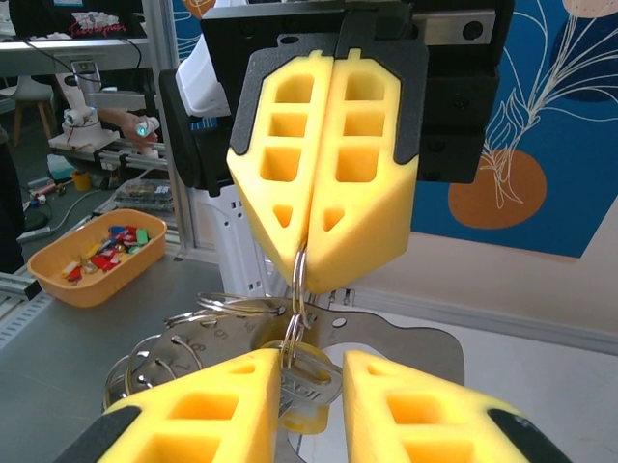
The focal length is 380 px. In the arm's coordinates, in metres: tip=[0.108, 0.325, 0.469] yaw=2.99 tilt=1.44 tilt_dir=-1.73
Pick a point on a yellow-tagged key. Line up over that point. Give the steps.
Yellow-tagged key: at (314, 379)
Going straight down, the gripper lands at: (310, 379)
Offset right in the image ≈ 0.001 m
Offset up in the image ≈ 0.000 m
Image right, in the arm's axes = (cos(yaw), sin(yaw)) = (cos(2.99), sin(2.99)) = (-0.989, 0.151)
Image up, in the arm's axes = (-sin(yaw), cos(yaw)) = (-0.151, -0.989)
Move = offset right * image right + offset up * image up = 0.001 * (-0.989, 0.151) + 0.000 * (-0.151, -0.989) = (-0.001, 0.000) m
Goal = tip + move = (0.108, 0.325) + (-0.001, 0.000) = (0.107, 0.325) m
Length of the move = sqrt((-0.001)^2 + 0.000^2) = 0.001 m
Lined up to begin with (within 0.02 m)? 0.001 < 0.02, so yes
